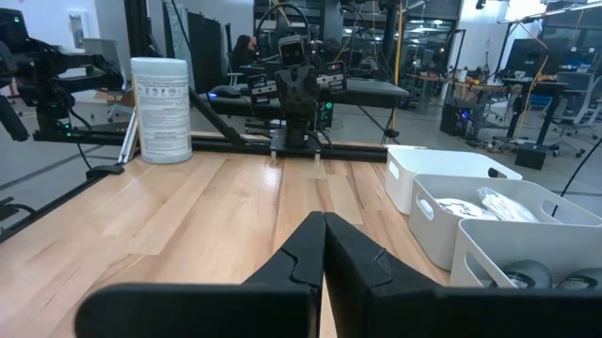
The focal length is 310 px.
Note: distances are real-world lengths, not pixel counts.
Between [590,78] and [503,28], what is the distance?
4.220 feet

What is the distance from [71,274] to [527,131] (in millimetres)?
4561

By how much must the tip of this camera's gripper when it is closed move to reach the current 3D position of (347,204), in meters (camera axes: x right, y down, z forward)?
(0.075, 0.041, 0.405)

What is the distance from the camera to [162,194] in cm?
50.5

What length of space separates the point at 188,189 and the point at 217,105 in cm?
59.6

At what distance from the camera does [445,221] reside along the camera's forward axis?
0.355 meters

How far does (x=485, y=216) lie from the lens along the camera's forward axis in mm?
418

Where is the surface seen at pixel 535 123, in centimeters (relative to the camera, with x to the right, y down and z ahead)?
(291.8, -56.3, 365.8)

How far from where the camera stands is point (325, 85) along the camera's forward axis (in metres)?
0.620

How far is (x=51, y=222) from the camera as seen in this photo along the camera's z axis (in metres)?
0.408

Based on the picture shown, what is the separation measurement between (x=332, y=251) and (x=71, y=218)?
1.541 ft

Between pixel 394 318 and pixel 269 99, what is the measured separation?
61.1 cm

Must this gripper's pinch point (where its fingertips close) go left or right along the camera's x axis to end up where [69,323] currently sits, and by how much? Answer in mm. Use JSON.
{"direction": "left", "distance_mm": 36}

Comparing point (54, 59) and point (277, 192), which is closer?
point (277, 192)

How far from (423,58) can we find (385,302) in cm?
521.7

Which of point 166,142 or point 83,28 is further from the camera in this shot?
point 83,28

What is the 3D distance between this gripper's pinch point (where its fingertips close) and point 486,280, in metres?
0.289

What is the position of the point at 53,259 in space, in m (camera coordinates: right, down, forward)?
(-0.275, 0.102, 0.337)

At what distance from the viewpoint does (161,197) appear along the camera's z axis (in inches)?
19.47

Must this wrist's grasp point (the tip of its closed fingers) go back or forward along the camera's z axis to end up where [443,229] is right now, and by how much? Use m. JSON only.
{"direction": "forward", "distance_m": 0.250}

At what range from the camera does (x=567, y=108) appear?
138.60 inches

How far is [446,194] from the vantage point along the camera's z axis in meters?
0.461

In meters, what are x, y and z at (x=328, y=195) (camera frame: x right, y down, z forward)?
(0.056, 0.047, 0.541)

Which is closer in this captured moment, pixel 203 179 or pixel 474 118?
pixel 203 179

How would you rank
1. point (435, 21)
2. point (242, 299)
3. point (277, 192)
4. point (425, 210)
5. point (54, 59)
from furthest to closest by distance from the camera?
1. point (435, 21)
2. point (54, 59)
3. point (277, 192)
4. point (425, 210)
5. point (242, 299)

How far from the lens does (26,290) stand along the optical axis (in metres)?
0.294

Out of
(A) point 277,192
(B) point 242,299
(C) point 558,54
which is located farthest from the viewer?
(C) point 558,54
